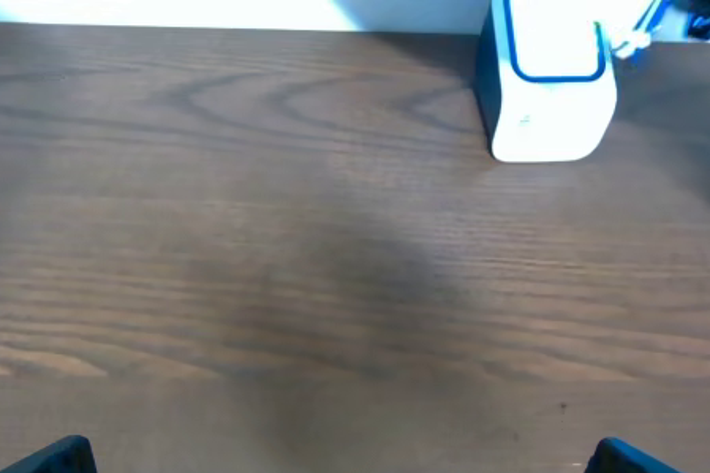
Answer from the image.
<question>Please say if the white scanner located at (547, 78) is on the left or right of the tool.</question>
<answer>Right, I think.</answer>
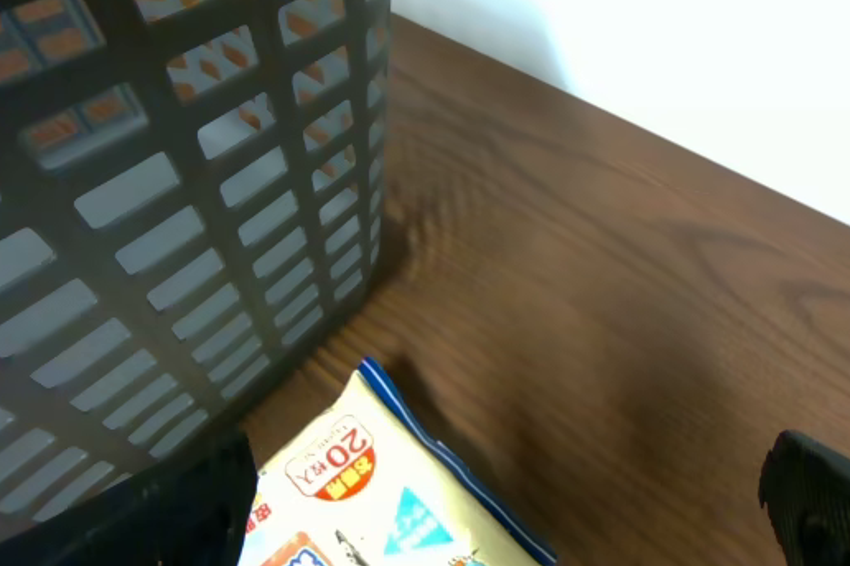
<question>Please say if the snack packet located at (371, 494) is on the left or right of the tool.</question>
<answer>Left, I think.</answer>
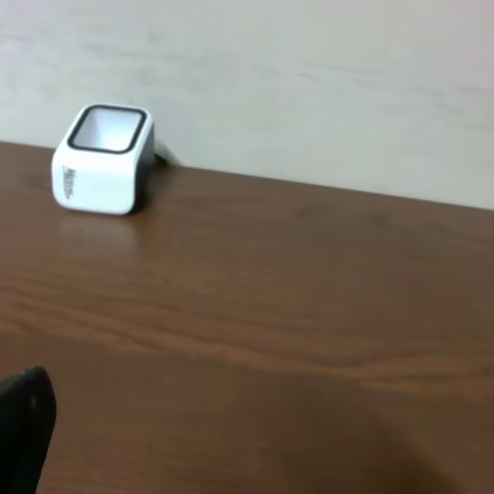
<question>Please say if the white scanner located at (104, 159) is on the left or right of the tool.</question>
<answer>Left, I think.</answer>
